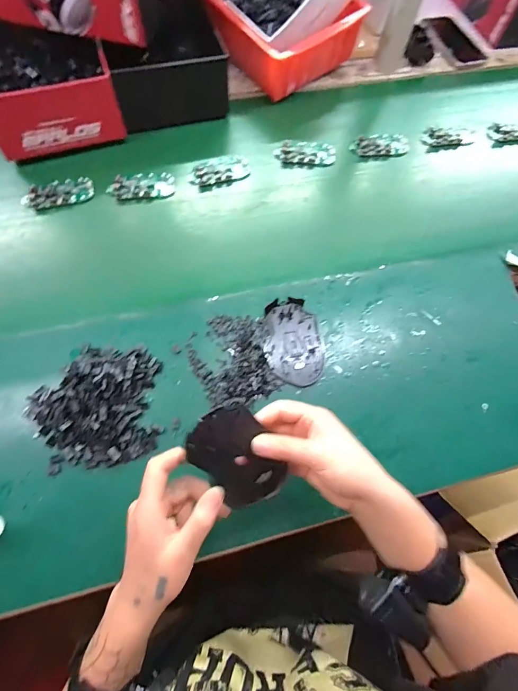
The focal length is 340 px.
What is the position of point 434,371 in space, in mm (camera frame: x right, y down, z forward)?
(229, 34, 449)

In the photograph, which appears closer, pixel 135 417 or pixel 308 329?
pixel 135 417

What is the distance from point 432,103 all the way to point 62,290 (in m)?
0.749

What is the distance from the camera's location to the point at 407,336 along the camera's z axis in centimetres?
46.6

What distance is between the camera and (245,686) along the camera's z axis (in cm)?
28.7

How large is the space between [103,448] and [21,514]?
0.106 meters

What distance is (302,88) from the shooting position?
2.115 ft

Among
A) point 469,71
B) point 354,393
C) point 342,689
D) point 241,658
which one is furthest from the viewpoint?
point 469,71

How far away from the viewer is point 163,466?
302mm

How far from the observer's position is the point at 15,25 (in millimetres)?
544

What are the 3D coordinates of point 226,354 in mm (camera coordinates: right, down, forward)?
(-41, 11, 438)

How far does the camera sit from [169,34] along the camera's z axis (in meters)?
0.585

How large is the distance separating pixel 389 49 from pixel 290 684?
92.0 centimetres

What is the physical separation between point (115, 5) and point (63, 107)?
156 mm

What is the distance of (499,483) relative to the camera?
576 millimetres

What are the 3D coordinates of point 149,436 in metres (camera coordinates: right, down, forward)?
(-0.127, 0.105, 0.396)

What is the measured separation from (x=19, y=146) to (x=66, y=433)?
0.441 meters

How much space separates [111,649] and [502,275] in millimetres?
625

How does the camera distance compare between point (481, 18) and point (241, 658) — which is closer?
point (241, 658)

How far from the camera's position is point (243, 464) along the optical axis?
1.054 feet

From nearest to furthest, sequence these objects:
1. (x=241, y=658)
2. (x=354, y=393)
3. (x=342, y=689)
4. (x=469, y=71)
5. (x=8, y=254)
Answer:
(x=342, y=689), (x=241, y=658), (x=354, y=393), (x=8, y=254), (x=469, y=71)

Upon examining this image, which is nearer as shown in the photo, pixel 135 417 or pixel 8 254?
pixel 135 417

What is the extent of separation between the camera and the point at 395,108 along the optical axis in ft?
2.214
